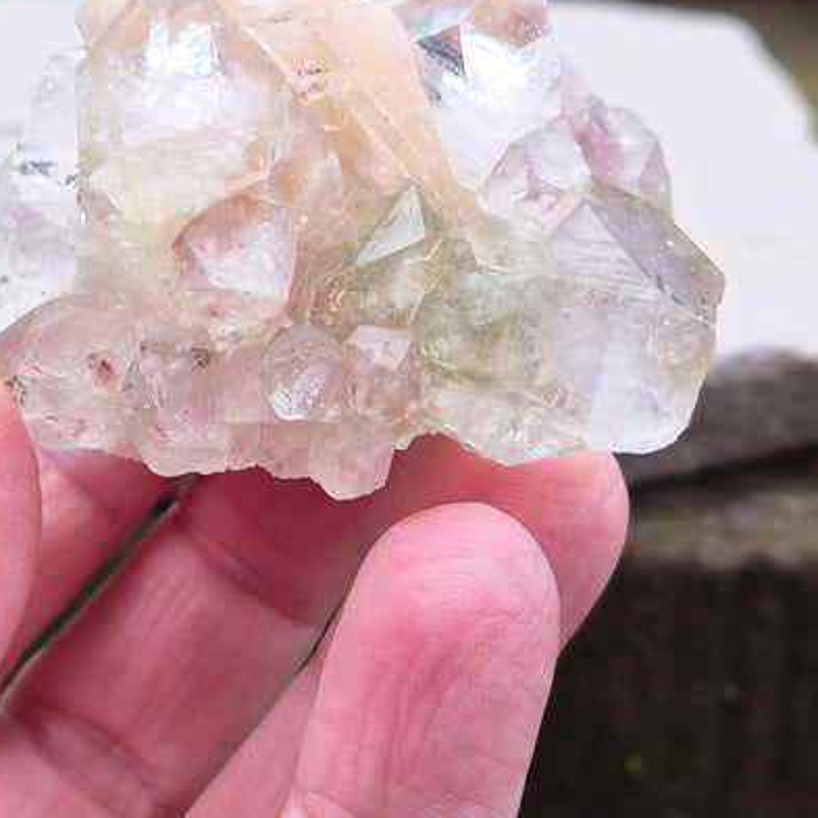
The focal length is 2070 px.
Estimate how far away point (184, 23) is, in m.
0.180
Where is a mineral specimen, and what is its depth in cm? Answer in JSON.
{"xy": [334, 223], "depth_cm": 18.4}
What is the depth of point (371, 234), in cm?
18.3
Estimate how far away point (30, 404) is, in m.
0.184
